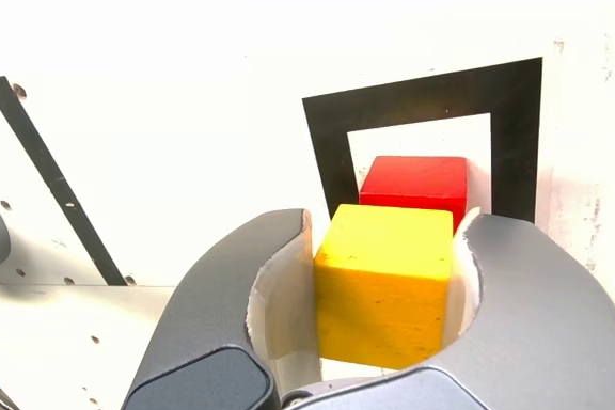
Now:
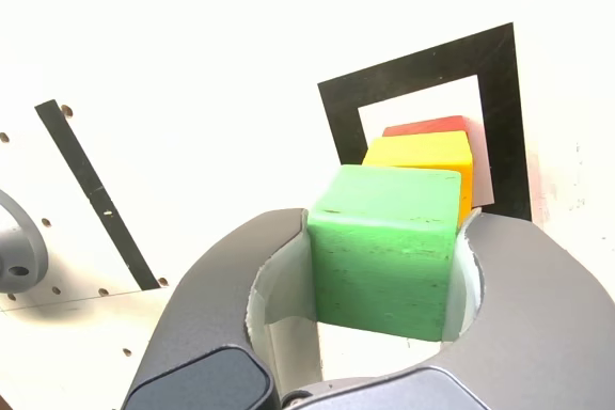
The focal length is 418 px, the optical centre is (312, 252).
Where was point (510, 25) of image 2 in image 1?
[539, 60]
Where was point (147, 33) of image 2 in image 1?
[107, 15]
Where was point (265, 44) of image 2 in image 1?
[243, 45]
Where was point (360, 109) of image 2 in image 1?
[349, 134]
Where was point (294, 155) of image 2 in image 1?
[272, 173]
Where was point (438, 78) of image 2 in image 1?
[444, 111]
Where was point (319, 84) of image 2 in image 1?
[304, 100]
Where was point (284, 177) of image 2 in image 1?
[260, 195]
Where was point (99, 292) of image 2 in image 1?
[65, 280]
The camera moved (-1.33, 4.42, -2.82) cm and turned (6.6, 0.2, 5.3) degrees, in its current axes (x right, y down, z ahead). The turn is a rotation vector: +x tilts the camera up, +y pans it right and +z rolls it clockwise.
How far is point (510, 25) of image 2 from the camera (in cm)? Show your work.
Same point in image 1: (539, 60)
Lens distortion: small
With the camera's turn undone = (539, 60) rotated by (-6.6, -0.2, -5.3) degrees = (511, 97)
Shift in y = 97 - 25 = 72 px
Pixels from centre = 97 - 252 = -155 px
Depth = (focal length * move down - pixels from centre * move ahead) / shift = (418 * 4.42 - (-155) * (-2.82)) / 72 = (1847.56 - 437.1) / 72 = 1410.46 / 72 = 19.6 cm
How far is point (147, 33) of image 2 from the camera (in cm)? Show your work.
Same point in image 1: (107, 15)
Lens distortion: small
With the camera's turn undone = (107, 15) rotated by (-6.6, -0.2, -5.3) degrees = (98, 93)
Shift in y = 93 - 33 = 60 px
Pixels from centre = 93 - 252 = -159 px
Depth = (focal length * move down - pixels from centre * move ahead) / shift = (418 * 4.42 - (-159) * (-2.82)) / 60 = (1847.56 - 448.38) / 60 = 1399.18 / 60 = 23.3 cm
